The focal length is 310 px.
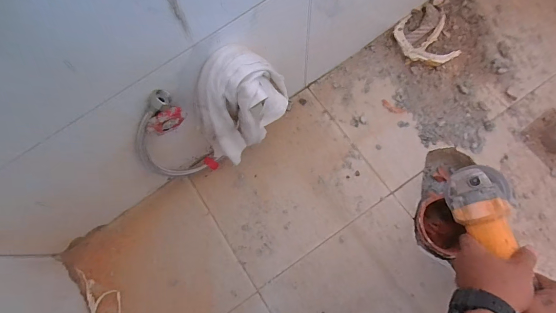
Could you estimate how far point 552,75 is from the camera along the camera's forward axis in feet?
2.116

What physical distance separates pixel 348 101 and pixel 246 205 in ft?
0.978

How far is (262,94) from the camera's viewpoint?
38.4 cm

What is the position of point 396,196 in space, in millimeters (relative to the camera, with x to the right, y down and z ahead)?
(220, 74, 578)

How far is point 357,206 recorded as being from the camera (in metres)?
0.570

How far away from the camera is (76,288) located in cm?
52.2

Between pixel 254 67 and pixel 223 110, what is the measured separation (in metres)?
0.069

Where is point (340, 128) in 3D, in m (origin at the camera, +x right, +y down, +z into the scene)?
(0.125, -0.055, 0.621)

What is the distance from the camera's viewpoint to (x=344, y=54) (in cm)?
66.2

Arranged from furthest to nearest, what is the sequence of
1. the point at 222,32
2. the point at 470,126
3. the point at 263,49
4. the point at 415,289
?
the point at 470,126 → the point at 415,289 → the point at 263,49 → the point at 222,32

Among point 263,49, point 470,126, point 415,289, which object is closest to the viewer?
point 263,49

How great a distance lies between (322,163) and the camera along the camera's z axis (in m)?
0.598

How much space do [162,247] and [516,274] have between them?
53.3cm

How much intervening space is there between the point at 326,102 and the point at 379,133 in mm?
123

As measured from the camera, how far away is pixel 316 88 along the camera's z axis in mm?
646

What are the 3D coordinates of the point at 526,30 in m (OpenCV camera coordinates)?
(0.555, -0.281, 0.691)

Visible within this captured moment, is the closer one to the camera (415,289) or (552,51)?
(415,289)

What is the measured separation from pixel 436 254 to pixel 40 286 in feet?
2.024

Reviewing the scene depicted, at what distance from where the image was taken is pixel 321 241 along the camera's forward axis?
554mm

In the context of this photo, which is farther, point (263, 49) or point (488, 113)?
point (488, 113)

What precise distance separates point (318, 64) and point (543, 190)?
48.1 centimetres

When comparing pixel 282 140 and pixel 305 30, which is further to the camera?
pixel 282 140

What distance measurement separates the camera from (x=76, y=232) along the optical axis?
0.538 metres
